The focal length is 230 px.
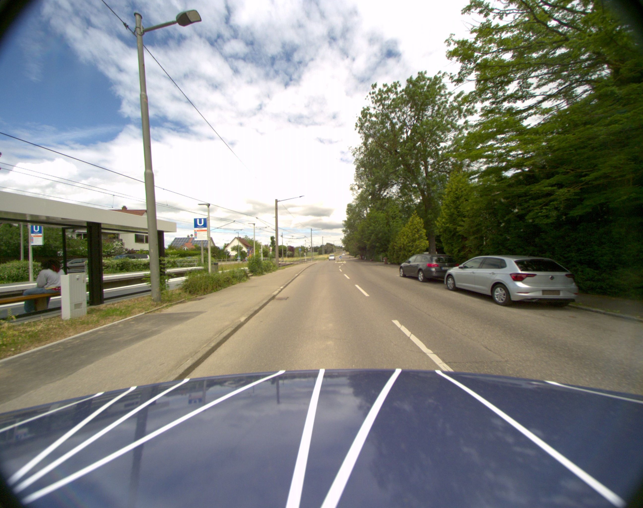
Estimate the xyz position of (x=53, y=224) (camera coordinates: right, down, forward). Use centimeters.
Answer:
(-662, -78, 556)

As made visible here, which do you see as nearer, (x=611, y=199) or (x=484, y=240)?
(x=611, y=199)

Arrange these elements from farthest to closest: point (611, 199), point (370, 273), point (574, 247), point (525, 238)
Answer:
point (370, 273) → point (525, 238) → point (574, 247) → point (611, 199)

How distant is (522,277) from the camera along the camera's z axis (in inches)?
234

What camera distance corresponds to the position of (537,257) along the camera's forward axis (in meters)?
8.94

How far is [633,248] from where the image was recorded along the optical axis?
654 centimetres

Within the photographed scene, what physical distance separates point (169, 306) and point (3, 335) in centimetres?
333

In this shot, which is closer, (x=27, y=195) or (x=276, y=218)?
(x=276, y=218)

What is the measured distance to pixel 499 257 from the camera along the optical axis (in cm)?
1099

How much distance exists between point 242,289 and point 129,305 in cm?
459

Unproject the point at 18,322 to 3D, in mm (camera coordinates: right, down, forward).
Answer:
(-6606, 1432, 4910)

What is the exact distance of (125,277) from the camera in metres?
16.5

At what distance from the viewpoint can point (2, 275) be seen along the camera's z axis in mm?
12930

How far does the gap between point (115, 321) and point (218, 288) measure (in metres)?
5.15

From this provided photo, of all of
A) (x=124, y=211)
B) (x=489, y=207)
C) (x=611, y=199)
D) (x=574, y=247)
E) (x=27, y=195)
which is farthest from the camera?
(x=124, y=211)

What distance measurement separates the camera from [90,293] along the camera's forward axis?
6289 mm

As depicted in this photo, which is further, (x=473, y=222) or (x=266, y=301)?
(x=473, y=222)

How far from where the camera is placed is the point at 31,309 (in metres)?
5.53

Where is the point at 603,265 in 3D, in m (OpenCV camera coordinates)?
(8.61, 0.27, 6.92)

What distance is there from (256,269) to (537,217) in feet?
54.1

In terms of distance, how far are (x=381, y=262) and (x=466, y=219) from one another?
77.0 feet

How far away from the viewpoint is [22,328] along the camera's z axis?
4929mm

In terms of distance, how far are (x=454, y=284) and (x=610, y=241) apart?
176 inches
